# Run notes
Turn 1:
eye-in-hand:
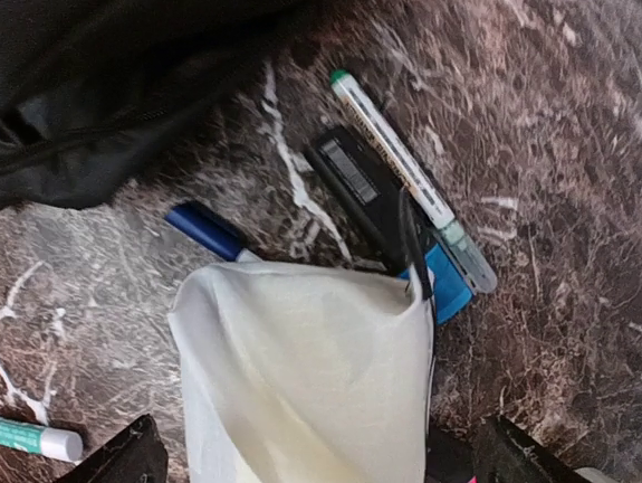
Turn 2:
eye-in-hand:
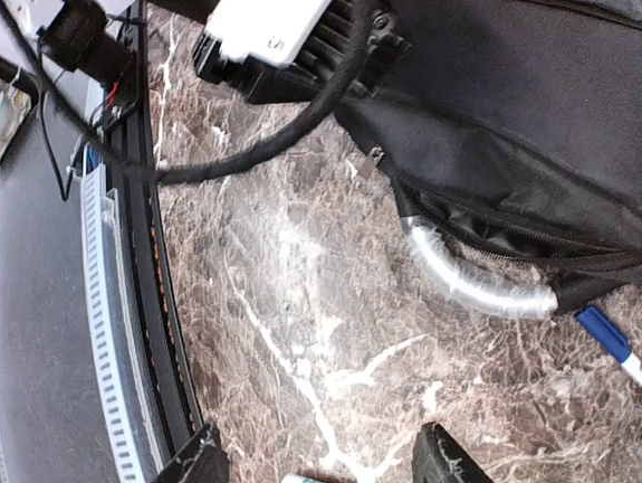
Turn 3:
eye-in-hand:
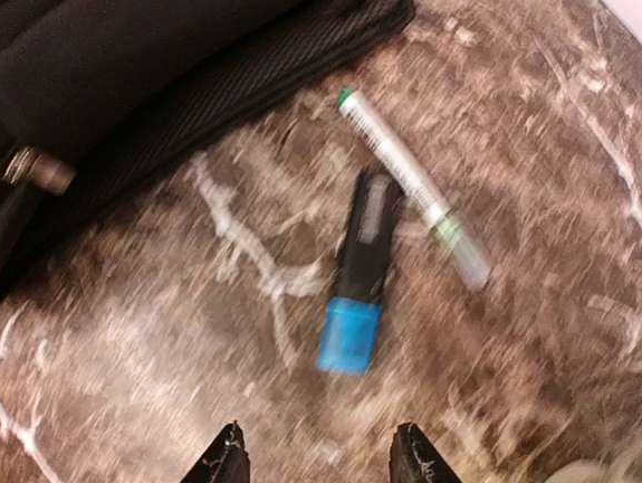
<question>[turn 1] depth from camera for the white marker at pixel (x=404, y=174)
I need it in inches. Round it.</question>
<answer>It's about 7 inches away.</answer>
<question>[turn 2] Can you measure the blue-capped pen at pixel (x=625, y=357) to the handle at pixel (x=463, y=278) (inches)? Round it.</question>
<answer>4 inches</answer>
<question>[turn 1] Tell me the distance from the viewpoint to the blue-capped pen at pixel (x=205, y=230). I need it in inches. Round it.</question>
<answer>That's 7 inches.</answer>
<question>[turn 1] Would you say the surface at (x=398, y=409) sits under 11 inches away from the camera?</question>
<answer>yes</answer>
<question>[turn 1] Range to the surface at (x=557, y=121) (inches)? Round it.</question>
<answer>7 inches or so.</answer>
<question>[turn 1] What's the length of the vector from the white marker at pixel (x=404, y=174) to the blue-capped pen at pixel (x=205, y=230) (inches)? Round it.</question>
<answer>4 inches</answer>
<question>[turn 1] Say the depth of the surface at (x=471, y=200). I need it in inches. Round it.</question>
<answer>Looks like 7 inches.</answer>
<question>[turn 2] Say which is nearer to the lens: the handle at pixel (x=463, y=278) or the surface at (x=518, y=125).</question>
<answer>Going with the surface at (x=518, y=125).</answer>
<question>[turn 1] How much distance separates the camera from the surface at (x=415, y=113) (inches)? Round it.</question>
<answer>Close to 7 inches.</answer>
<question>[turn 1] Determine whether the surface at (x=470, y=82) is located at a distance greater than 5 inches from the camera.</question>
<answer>yes</answer>
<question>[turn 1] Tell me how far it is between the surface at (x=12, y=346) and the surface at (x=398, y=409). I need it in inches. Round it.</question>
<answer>Best guess: 9 inches.</answer>
